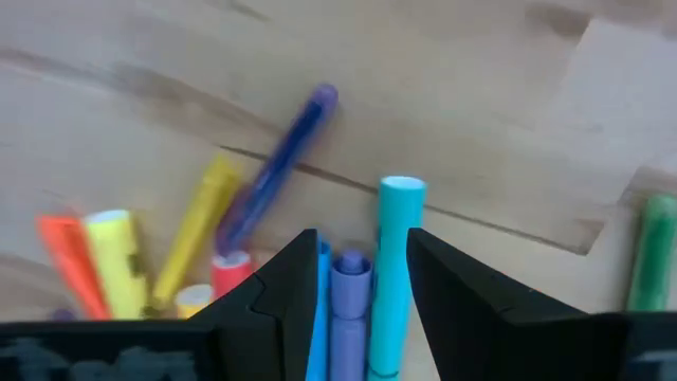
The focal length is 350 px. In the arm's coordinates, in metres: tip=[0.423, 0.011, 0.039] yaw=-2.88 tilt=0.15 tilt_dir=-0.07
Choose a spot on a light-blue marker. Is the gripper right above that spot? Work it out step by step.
Light-blue marker: pixel (396, 271)
Spot straight below the gripper: (374, 207)
Error right in the image ≈ 0.011 m
Error up in the image ≈ -0.026 m
Image right, in the arm's axes = (cos(yaw), sin(yaw)) = (cos(-2.88), sin(-2.88)) = (-0.966, -0.259)
Image up, in the arm's axes = (-sin(yaw), cos(yaw)) = (0.259, -0.966)
Move = error right × image right + error up × image up = 0.011 × (-0.966, -0.259) + (-0.026) × (0.259, -0.966) = (-0.017, 0.022) m
New position = tip + move = (0.423, 0.011) + (-0.017, 0.022) = (0.406, 0.033) m
Length of the move = √((-0.017)² + 0.022²) = 0.028 m
Lined up (within 0.02 m)? 0.028 ≥ 0.02, so no
